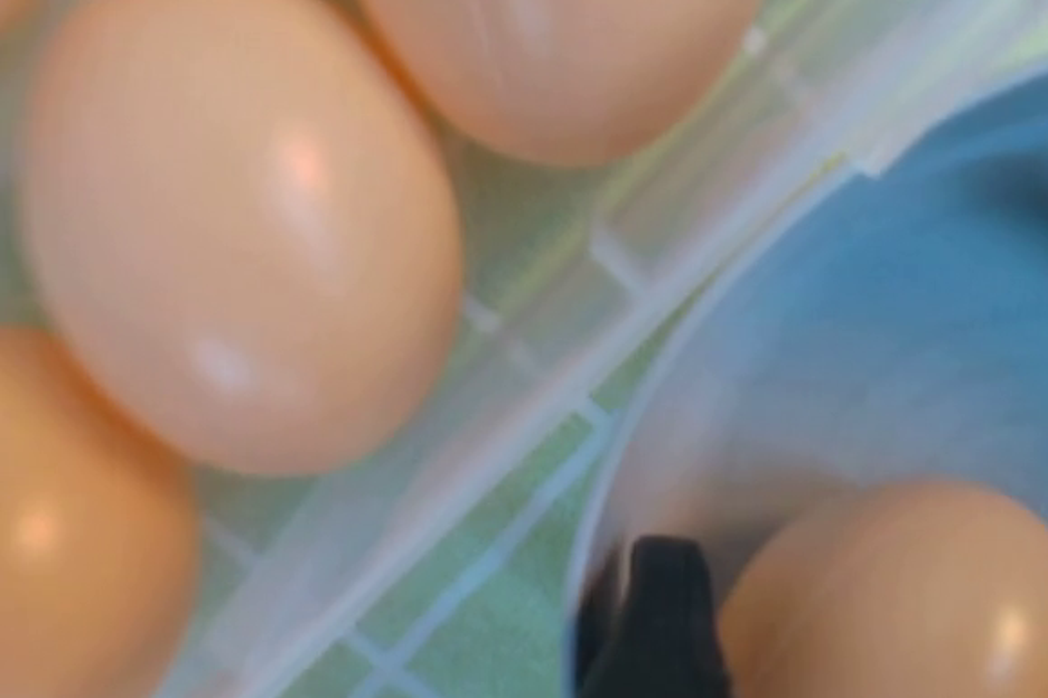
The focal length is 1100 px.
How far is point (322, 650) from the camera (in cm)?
16.8
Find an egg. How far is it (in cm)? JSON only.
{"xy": [239, 216], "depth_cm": 10.8}
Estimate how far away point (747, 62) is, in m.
0.147
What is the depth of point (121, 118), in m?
0.108
